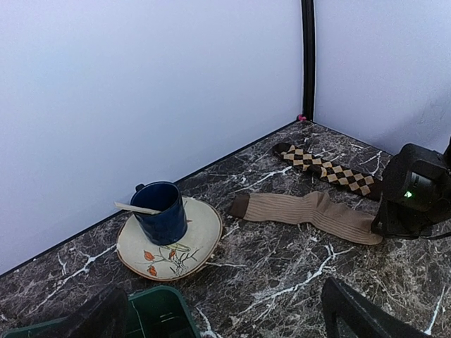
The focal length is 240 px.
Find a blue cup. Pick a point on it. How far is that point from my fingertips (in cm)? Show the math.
Where the fingertips would meet: pixel (224, 295), depth ~ 9.0 cm
Blue cup: pixel (163, 228), depth ~ 38.7 cm
Ahead = object depth - fingertip depth = 38.7 - 9.0 = 29.7 cm
Right of the fingertips ~ -9.5 cm
Down from the fingertips ~ 4.5 cm
Total distance = sqrt(ahead**2 + right**2 + down**2) = sqrt(29.7**2 + (-9.5)**2 + 4.5**2) = 31.5 cm
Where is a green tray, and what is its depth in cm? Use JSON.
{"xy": [157, 309], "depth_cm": 29.0}
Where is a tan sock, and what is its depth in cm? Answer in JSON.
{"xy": [349, 224], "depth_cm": 40.9}
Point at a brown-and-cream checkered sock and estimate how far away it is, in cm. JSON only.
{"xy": [361, 183], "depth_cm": 48.8}
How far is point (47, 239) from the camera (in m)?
0.443
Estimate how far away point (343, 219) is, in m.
0.424
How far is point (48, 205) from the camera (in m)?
0.422
